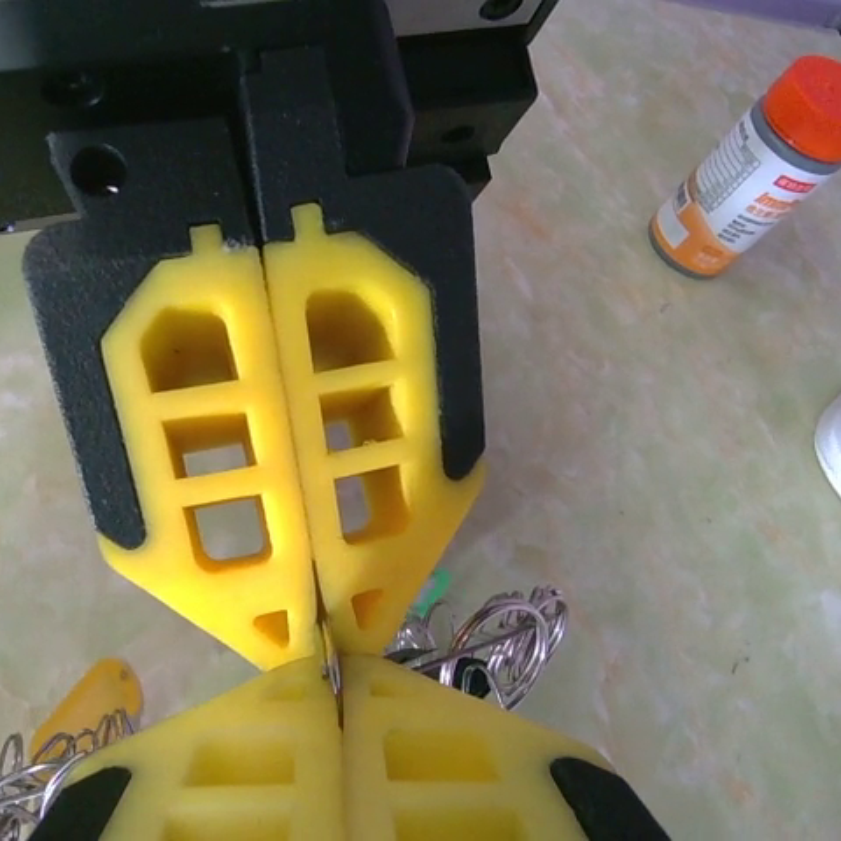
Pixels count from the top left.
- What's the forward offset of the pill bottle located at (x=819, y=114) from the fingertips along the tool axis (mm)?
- 267mm
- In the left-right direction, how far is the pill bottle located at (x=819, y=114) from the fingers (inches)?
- right 8.7in
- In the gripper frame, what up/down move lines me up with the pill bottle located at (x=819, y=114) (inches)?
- up 2.8in
